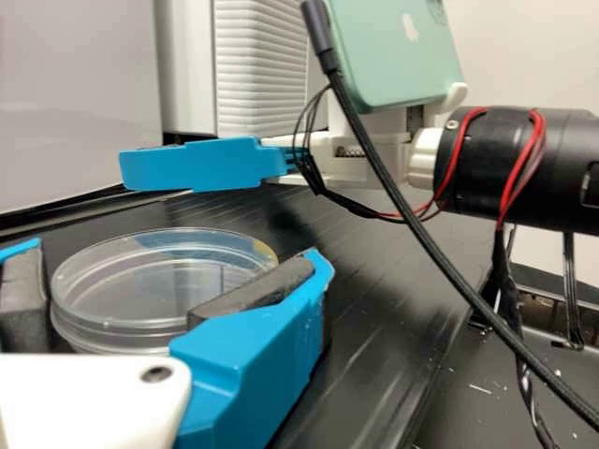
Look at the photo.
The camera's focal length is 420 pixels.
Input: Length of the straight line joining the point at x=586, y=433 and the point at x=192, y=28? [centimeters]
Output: approximately 51.5 cm
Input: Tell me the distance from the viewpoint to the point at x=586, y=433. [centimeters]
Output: approximately 33.6 cm
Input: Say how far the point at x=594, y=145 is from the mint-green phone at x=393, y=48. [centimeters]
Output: approximately 9.5 cm
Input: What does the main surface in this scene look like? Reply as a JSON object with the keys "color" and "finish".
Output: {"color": "black", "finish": "slightly shiny"}
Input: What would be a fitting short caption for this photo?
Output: Blue gripper around a clear round dish
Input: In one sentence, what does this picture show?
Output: Blue gripper jaws with dark pads are at a clear, round, shallow dish, while another robotic arm with a blue finger and a mint-green phone mounted on it reaches in from the right.
